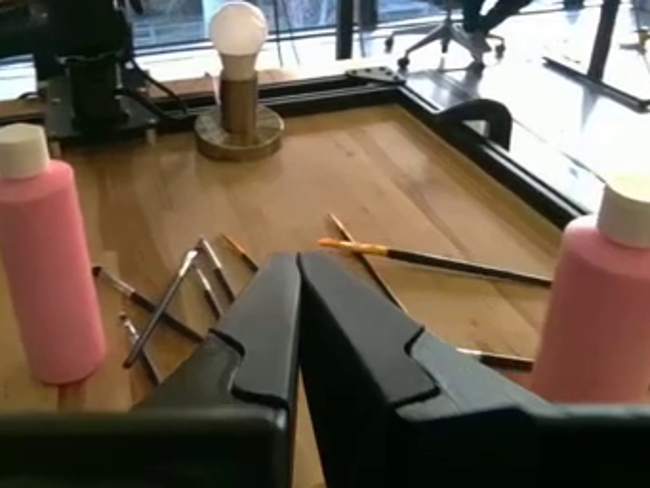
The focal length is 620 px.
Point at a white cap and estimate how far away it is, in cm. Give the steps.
Position in the image: (639, 206)
Edge pixels: (629, 246), (646, 178)
Apparent size = sqrt((646 - 629)^2 + (246 - 178)^2) = 70 px
Actual size ≈ 2.9 cm
Depth = focal length * actual size / apparent size = 620 * 2.9 / 70 = 25.7 cm
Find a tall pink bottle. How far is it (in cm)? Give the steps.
Position in the image: (29, 185)
Edge pixels: (3, 261), (87, 244)
Apparent size = sqrt((87 - 3)^2 + (261 - 244)^2) = 86 px
Actual size ≈ 4.7 cm
Depth = focal length * actual size / apparent size = 620 * 4.7 / 86 = 33.9 cm
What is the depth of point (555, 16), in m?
3.93
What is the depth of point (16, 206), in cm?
32.4
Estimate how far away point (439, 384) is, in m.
0.06
